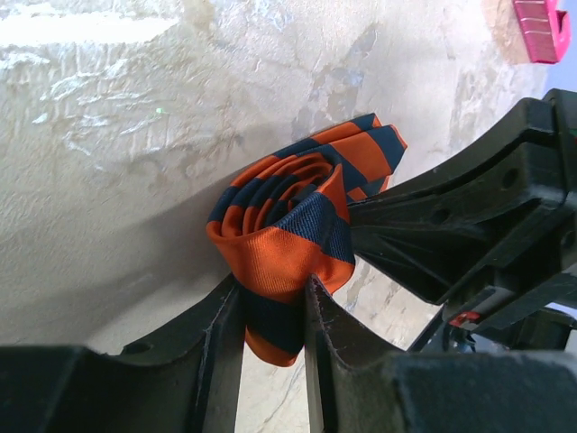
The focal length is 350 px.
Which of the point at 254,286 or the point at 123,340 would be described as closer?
the point at 254,286

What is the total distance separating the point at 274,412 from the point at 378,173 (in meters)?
0.178

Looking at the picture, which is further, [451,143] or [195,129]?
[451,143]

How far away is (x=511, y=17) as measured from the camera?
14.95 inches

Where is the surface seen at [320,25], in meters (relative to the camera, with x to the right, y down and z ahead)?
(0.013, -0.099, 0.178)

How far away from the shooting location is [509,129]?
0.137 m

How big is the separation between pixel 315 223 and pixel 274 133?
66mm

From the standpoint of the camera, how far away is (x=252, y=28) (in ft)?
0.493

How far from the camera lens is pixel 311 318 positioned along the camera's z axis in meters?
0.095

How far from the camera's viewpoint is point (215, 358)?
8.2cm

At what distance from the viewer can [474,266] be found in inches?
5.99

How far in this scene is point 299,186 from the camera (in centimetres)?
15.2

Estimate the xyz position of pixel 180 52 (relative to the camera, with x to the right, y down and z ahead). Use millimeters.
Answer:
(-43, -62, 131)

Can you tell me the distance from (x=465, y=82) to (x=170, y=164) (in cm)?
31.0

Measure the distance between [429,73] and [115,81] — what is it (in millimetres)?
242

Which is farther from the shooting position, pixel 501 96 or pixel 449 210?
pixel 501 96

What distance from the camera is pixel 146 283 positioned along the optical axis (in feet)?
0.476
